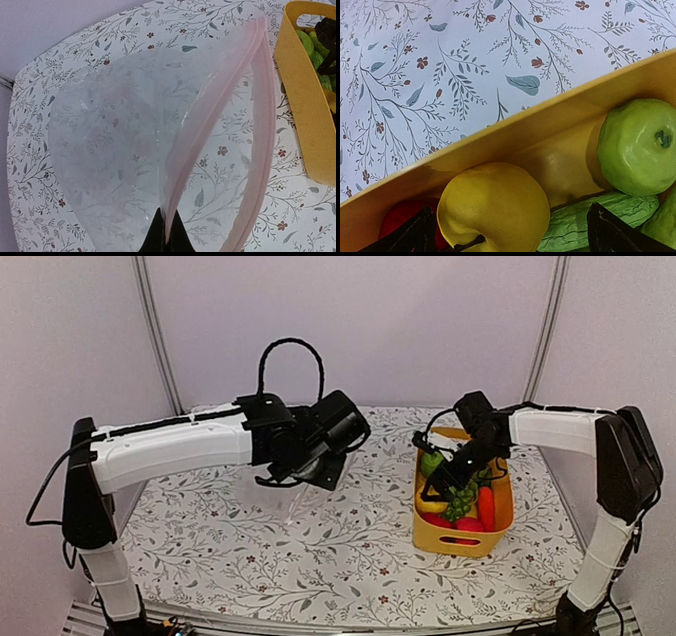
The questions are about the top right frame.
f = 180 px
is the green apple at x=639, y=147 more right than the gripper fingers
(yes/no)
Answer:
yes
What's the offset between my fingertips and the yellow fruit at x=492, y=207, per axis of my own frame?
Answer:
left 0.010 metres; up 0.011 metres; back 0.003 metres
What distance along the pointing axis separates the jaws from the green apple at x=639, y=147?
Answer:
0.011 metres
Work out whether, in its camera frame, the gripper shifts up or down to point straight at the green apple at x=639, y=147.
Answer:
up
